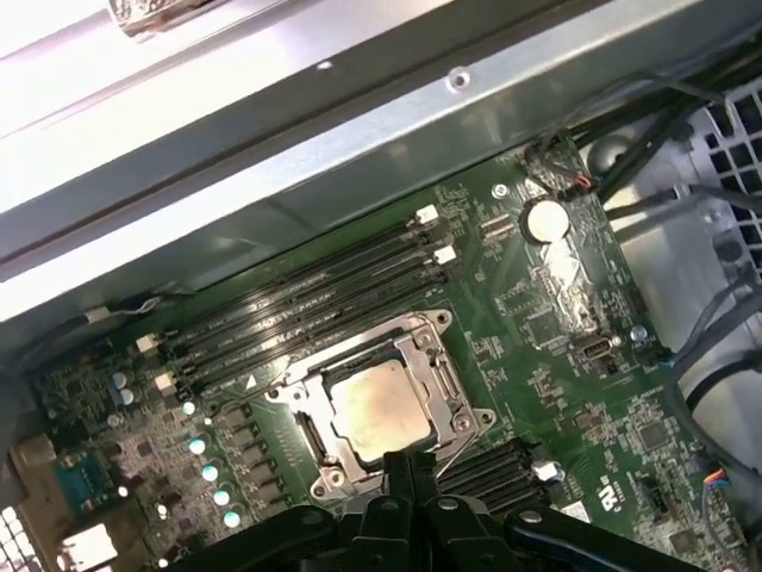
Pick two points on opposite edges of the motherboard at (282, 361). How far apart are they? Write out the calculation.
Real size ≈ 30.8 cm
Opposite edges: (49, 362), (663, 361)
Size in the image = √((663 − 49)² + (362 − 361)²) = 614 px
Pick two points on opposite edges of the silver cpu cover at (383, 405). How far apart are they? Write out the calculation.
Real size ≈ 8.4 cm
Opposite edges: (305, 440), (456, 374)
Size in the image = √((456 − 305)² + (440 − 374)²) = 165 px
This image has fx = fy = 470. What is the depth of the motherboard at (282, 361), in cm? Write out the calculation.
Distance from the camera = focal length × real size / size in the image = 470 × 30.8 / 614 = 23.6 cm
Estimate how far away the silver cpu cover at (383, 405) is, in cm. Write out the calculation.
Distance from the camera = focal length × real size / size in the image = 470 × 8.4 / 165 = 23.9 cm
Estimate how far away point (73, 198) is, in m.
0.089
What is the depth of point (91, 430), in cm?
24.4
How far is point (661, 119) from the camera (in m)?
0.240
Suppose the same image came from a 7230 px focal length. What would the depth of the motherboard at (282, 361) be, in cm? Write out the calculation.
Distance from the camera = focal length × real size / size in the image = 7230 × 30.8 / 614 = 362.7 cm
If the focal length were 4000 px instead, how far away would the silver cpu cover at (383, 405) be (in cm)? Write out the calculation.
Distance from the camera = focal length × real size / size in the image = 4000 × 8.4 / 165 = 203.6 cm
